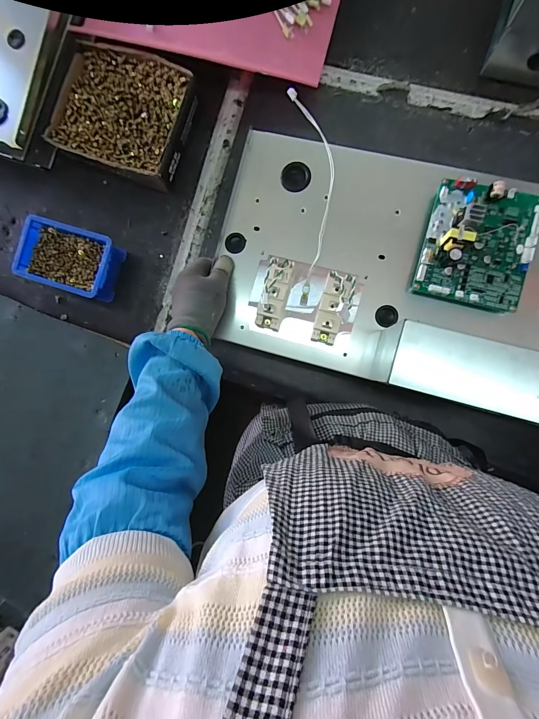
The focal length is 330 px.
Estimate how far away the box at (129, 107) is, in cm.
52.9
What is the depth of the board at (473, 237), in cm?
41.0
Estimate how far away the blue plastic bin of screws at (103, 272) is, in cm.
54.4
